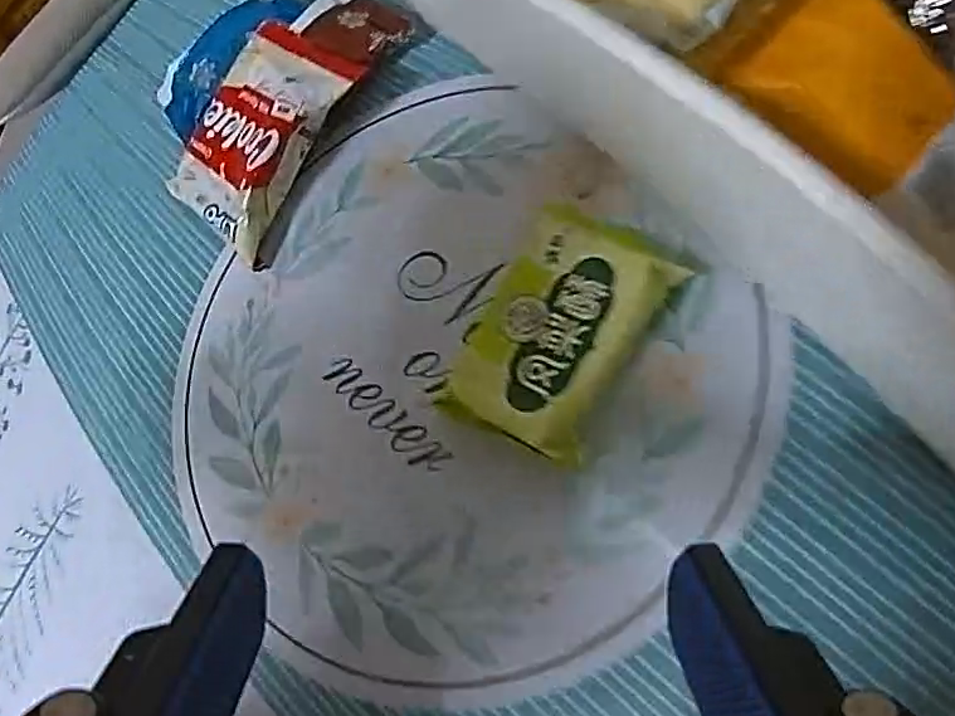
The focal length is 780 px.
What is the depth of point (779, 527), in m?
0.178
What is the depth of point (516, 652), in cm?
19.4
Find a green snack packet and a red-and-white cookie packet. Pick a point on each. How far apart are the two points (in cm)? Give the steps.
Green snack packet: at (565, 332), depth ≈ 19.9 cm
Red-and-white cookie packet: at (259, 144), depth ≈ 25.8 cm
Gap across the image ≈ 11.9 cm
Depth gap = 25.8 - 19.9 = 5.9 cm
Total distance = sqrt(gap across the image^2 + depth gap^2) = sqrt(11.9^2 + 5.9^2) = 13.3 cm
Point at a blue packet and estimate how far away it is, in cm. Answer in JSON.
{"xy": [209, 58], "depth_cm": 29.3}
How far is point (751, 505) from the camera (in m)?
0.183
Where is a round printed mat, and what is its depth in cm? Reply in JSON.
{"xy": [339, 496], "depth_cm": 22.9}
